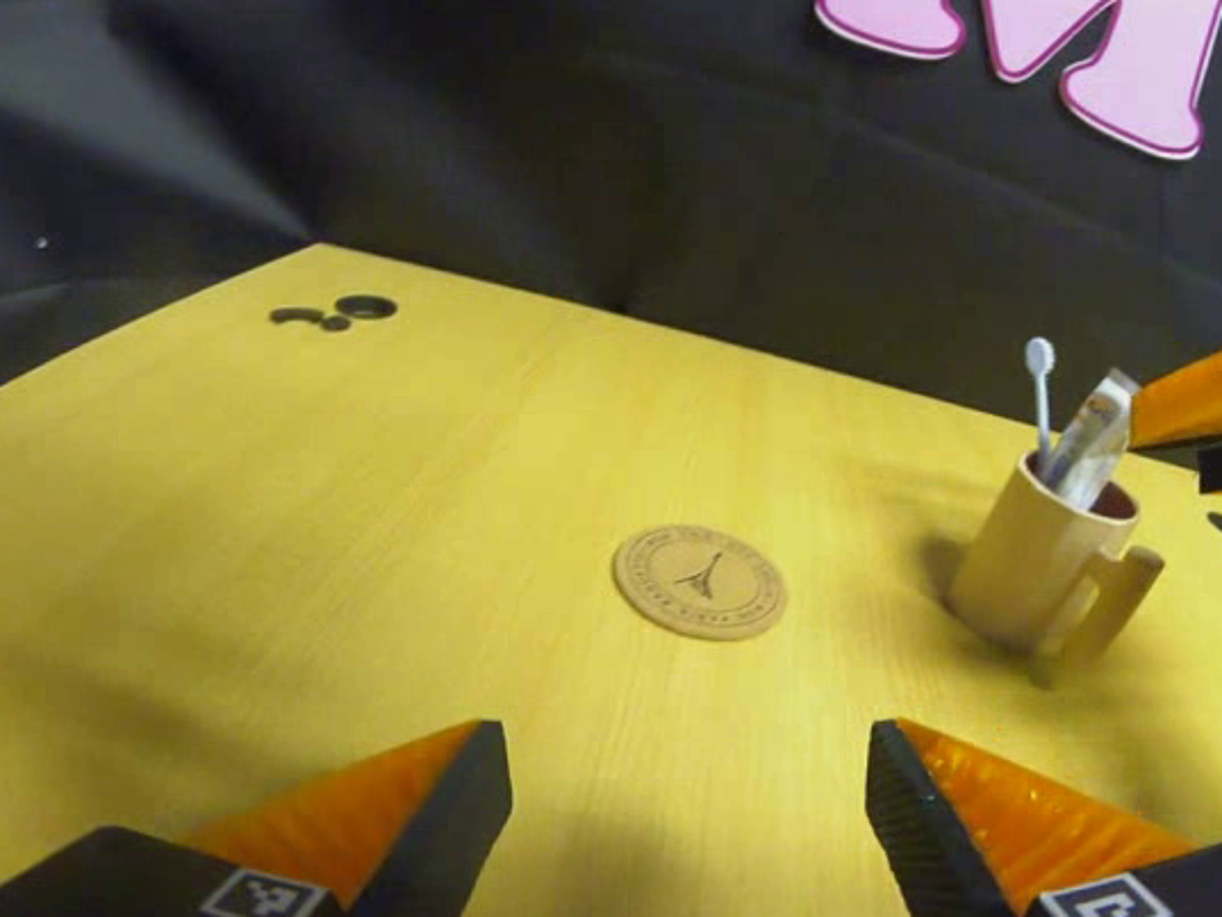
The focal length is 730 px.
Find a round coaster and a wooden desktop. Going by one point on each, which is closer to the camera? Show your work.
Round coaster: pixel (702, 581), depth ≈ 34.7 cm
Wooden desktop: pixel (155, 579), depth ≈ 23.9 cm
Comparison: 23.9 < 34.7
Answer: wooden desktop
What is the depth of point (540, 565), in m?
0.331
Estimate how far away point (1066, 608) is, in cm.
34.0
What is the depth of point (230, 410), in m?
0.371
